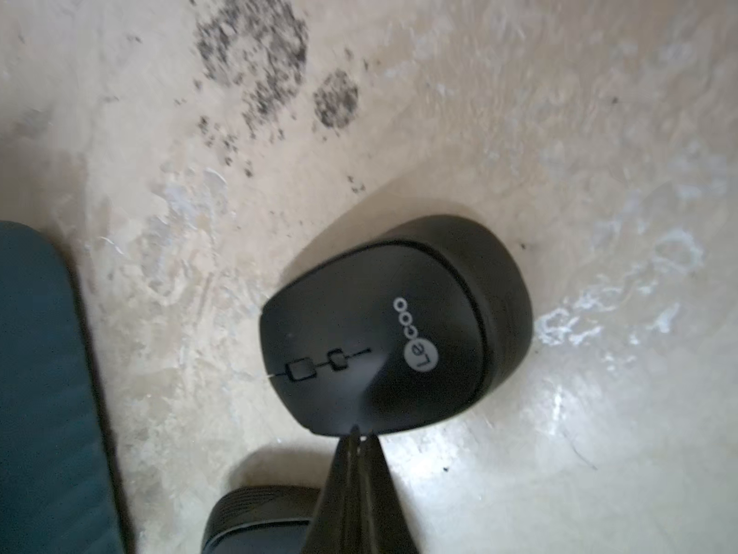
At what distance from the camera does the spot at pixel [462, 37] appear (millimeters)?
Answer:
104 mm or so.
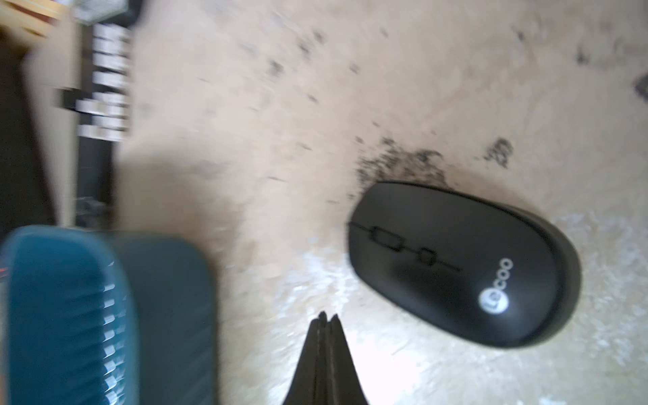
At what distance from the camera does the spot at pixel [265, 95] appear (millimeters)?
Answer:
162 mm or so.
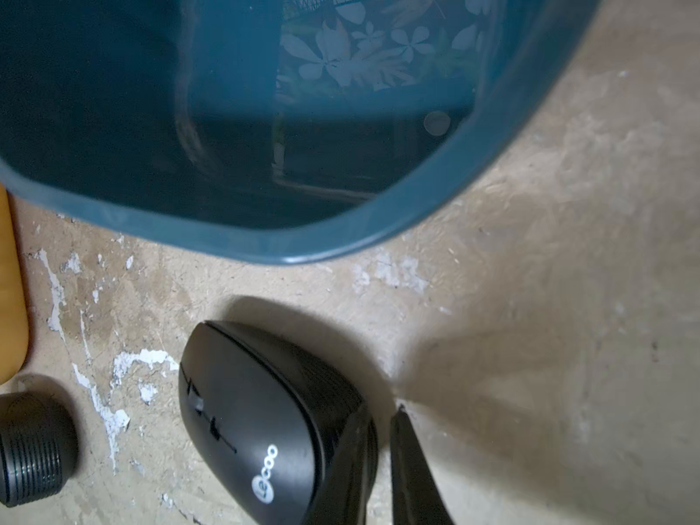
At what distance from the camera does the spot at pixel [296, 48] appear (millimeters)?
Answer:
119 mm or so.
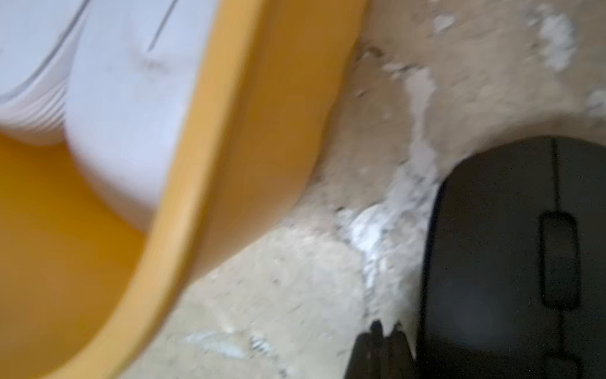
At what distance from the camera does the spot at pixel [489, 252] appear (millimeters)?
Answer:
82 mm or so.
